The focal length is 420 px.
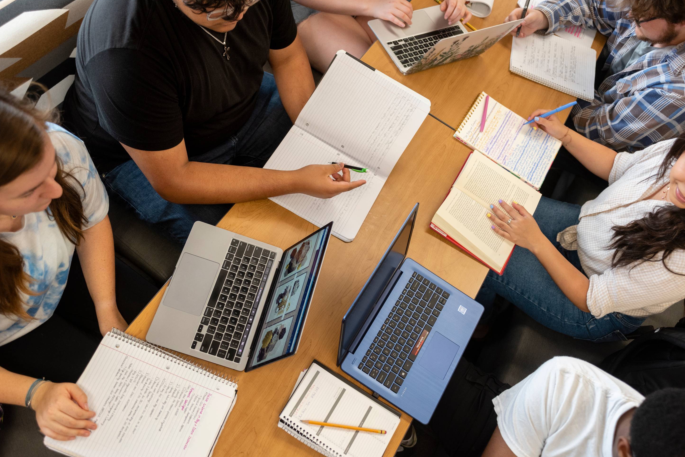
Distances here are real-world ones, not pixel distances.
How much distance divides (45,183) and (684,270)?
1532 millimetres

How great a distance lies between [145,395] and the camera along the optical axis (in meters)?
0.88

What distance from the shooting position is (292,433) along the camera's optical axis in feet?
3.07

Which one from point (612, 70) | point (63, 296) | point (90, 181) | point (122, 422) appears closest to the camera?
point (122, 422)

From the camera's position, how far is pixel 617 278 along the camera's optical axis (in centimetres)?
119

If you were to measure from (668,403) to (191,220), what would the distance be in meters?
1.26

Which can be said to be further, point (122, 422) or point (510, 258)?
point (510, 258)

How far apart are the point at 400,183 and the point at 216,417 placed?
78cm

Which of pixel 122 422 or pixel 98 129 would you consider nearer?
pixel 122 422

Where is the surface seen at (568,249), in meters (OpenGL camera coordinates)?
(0.80, -0.07, -1.50)

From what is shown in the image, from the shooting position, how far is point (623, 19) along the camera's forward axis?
161 cm

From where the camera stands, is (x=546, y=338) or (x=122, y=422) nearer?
(x=122, y=422)

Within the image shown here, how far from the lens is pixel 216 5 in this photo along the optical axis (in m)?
0.84

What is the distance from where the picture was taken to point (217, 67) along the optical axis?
3.73 ft

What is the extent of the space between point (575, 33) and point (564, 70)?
24 cm

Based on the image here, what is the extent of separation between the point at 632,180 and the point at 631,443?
0.88 m

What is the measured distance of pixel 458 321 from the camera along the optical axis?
3.64 feet

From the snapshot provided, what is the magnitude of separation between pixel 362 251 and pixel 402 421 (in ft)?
1.42

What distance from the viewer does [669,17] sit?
136 cm

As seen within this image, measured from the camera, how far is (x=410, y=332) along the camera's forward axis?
108cm

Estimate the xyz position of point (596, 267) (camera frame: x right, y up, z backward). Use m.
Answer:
(0.81, -0.12, -1.34)

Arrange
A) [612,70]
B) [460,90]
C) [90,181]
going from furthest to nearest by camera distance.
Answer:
[612,70]
[460,90]
[90,181]

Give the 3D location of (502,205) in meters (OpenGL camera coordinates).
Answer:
(0.48, 0.07, -1.27)
